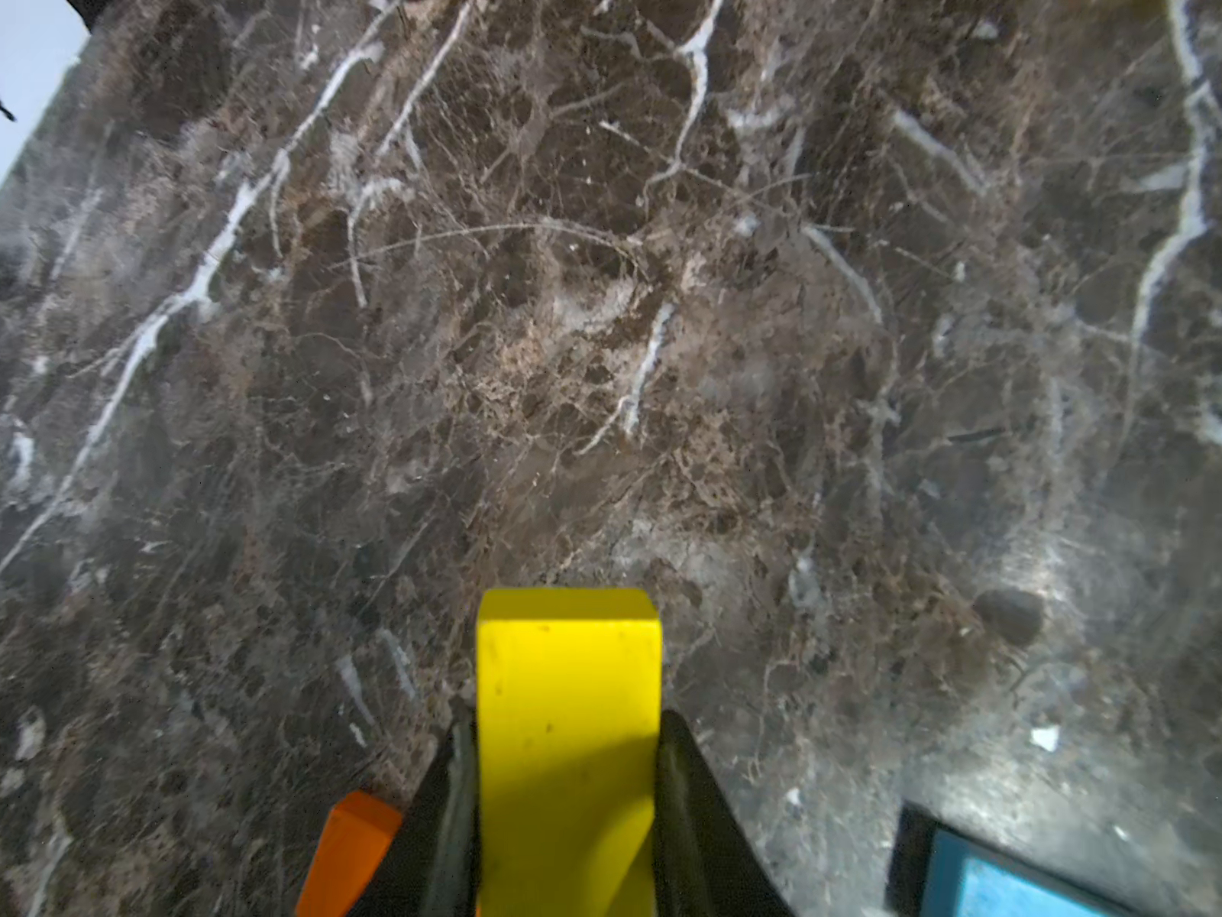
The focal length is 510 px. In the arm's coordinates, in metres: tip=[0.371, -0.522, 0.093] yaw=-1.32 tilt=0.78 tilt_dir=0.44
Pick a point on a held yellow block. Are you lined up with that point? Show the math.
Held yellow block: at (568, 650)
Going straight down, the gripper lands at: (555, 735)
Offset right in the image ≈ 0.006 m
Offset up in the image ≈ 0.015 m
Image right, in the arm's axes = (cos(yaw), sin(yaw)) = (cos(-1.32), sin(-1.32)) = (0.248, -0.969)
Image up, in the arm's axes = (-sin(yaw), cos(yaw)) = (0.969, 0.248)
Move = offset right · image right + offset up · image up = 0.006 · (0.248, -0.969) + 0.015 · (0.969, 0.248) = (0.016, -0.002) m
Target = tip + move = (0.371, -0.522) + (0.016, -0.002) = (0.387, -0.524) m
Distance to move = √(0.016² + (-0.002)²) = 0.016 m
Lined up (within 0.02 m)? 0.016 < 0.02, so yes
